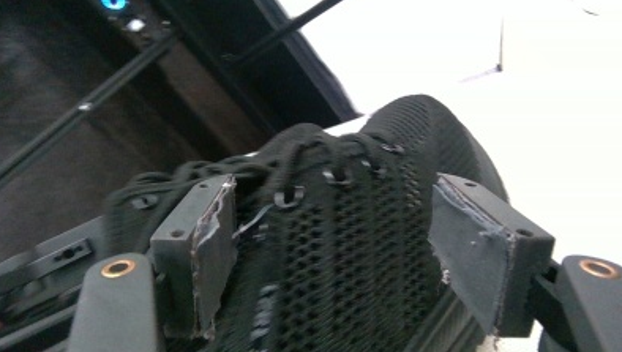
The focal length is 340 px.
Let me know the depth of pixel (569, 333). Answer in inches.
2.5 inches
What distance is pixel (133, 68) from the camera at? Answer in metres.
1.186 metres
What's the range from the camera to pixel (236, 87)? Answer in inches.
58.0 inches
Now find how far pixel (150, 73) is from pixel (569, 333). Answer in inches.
57.0 inches
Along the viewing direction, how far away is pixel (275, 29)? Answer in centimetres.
129.1 centimetres
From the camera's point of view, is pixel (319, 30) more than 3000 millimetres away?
no
